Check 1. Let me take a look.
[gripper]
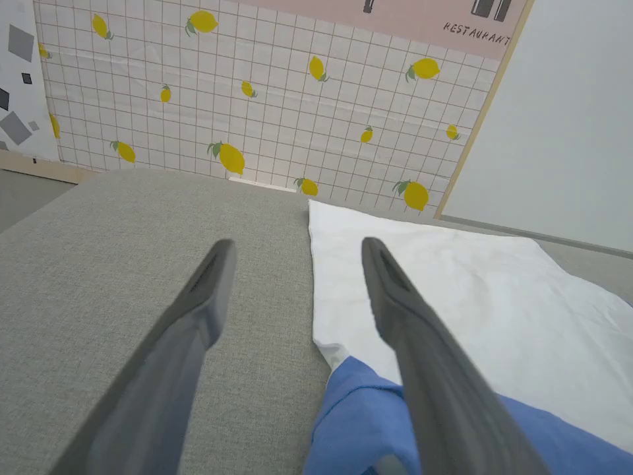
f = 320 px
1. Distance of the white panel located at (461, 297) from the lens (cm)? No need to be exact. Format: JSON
{"answer_cm": 34}
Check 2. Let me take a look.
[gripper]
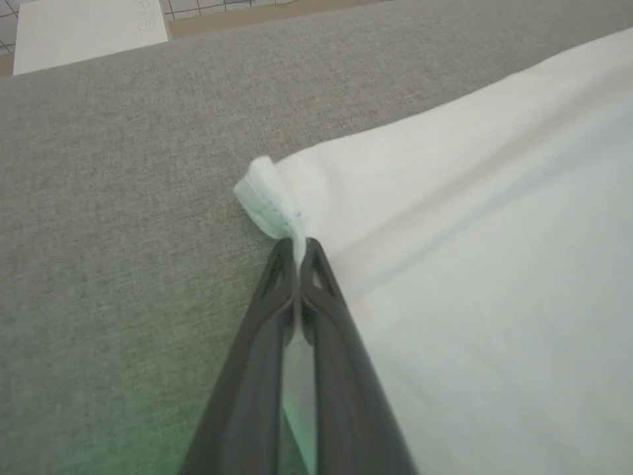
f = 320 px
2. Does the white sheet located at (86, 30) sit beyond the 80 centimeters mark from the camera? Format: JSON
{"answer": false}
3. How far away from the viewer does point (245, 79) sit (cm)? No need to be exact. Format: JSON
{"answer_cm": 13}
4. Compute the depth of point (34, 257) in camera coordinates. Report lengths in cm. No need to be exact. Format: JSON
{"answer_cm": 9}
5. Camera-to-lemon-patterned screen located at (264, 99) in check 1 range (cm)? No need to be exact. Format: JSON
{"answer_cm": 88}
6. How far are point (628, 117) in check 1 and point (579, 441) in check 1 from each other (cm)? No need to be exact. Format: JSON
{"answer_cm": 127}
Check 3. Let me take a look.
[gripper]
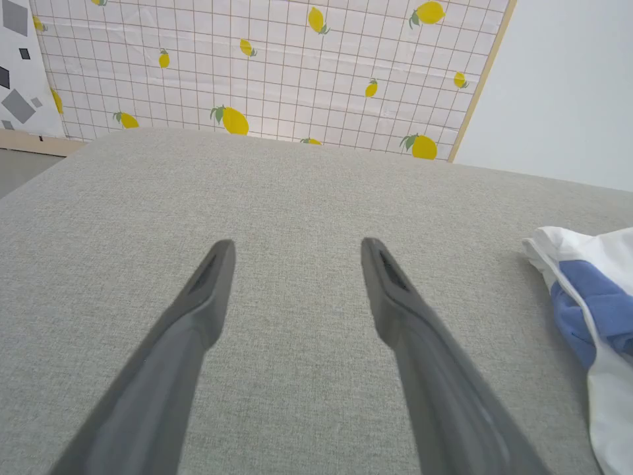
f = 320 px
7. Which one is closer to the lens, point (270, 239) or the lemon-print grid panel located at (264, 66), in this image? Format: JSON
{"answer": "point (270, 239)"}
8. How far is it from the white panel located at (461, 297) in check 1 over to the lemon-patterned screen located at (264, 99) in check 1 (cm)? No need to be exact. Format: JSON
{"answer_cm": 76}
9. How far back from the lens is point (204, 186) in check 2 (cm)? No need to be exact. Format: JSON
{"answer_cm": 10}
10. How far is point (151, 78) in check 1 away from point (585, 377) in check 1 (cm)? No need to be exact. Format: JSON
{"answer_cm": 106}
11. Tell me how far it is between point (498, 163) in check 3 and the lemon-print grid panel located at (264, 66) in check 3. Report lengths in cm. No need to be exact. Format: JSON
{"answer_cm": 88}
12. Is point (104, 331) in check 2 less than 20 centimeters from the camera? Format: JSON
{"answer": true}
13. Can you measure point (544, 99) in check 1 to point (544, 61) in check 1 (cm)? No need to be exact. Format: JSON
{"answer_cm": 12}
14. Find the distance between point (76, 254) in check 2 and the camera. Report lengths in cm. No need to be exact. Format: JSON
{"answer_cm": 9}
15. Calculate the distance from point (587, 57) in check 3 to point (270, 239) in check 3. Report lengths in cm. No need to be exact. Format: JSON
{"answer_cm": 123}
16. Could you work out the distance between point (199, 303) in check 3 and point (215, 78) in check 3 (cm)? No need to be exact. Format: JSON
{"answer_cm": 97}
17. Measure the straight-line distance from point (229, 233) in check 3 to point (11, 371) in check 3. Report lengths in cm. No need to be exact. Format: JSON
{"answer_cm": 17}
